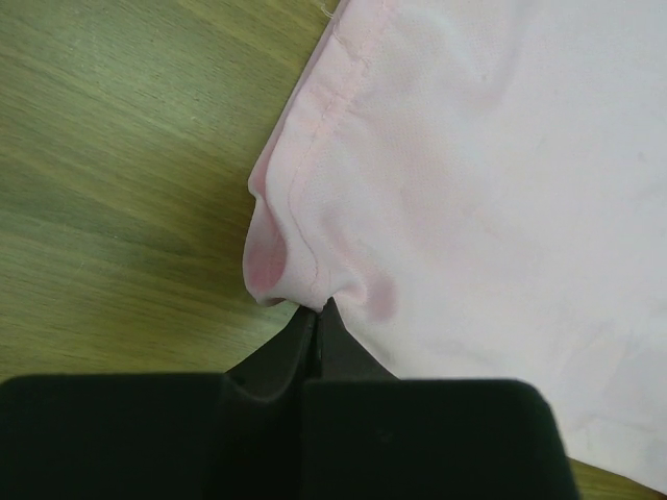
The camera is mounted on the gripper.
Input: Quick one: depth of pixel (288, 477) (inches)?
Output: Around 2.5 in
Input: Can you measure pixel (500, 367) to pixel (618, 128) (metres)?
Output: Around 0.146 m
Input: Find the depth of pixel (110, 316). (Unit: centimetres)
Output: Around 15.5 cm
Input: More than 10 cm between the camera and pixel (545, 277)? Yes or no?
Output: Yes
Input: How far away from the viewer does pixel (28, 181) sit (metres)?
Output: Around 0.137 m
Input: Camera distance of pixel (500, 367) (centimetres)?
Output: Around 22.2 cm
